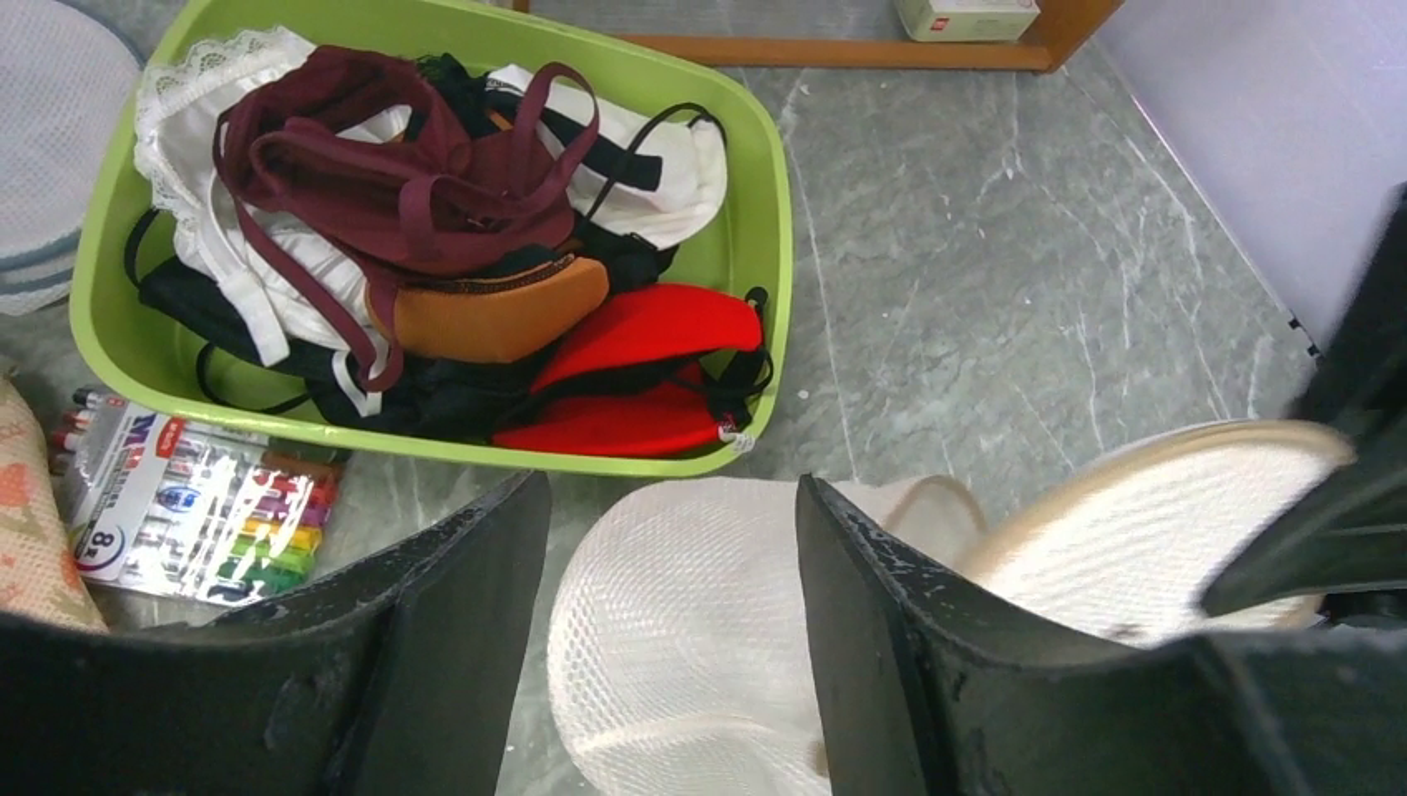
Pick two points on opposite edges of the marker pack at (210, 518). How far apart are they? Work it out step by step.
Real size ≈ 13.1 cm
Edge pixels: (61, 476), (316, 549)
Size in the image = sqrt((316 - 61)^2 + (549 - 476)^2) = 265 px
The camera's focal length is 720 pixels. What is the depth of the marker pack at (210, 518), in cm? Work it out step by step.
Distance from the camera = focal length * real size / size in the image = 720 * 13.1 / 265 = 35.6 cm
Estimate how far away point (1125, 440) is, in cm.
56.4
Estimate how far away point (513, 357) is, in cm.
37.2
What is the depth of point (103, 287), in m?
0.34
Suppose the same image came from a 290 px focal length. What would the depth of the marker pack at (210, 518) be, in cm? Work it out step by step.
Distance from the camera = focal length * real size / size in the image = 290 * 13.1 / 265 = 14.3 cm
